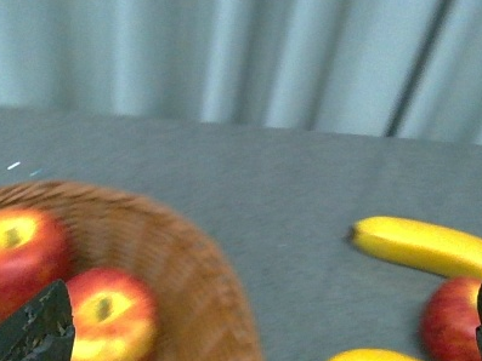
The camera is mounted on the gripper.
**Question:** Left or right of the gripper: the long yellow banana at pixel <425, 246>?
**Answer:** right

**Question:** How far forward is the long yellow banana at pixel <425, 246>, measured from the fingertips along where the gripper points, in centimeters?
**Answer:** roughly 26.2 centimeters

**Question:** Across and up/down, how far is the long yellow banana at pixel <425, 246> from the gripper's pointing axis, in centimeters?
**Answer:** right: 17.1 centimeters / down: 19.1 centimeters

